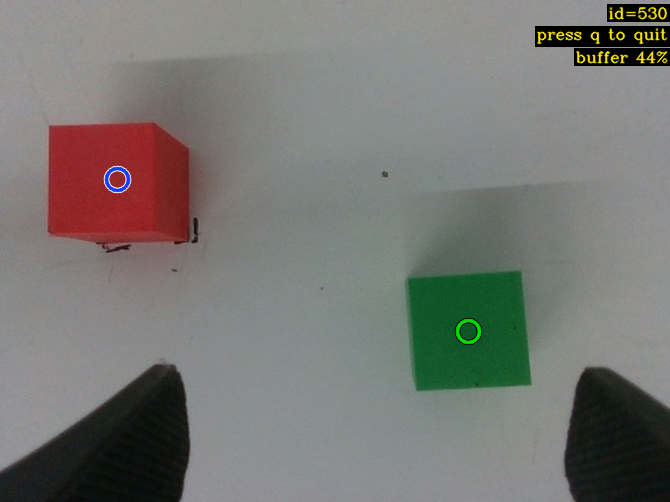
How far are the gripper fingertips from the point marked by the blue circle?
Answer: Approximately 189 mm.
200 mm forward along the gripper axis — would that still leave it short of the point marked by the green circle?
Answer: No.
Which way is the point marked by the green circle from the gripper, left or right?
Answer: Right.
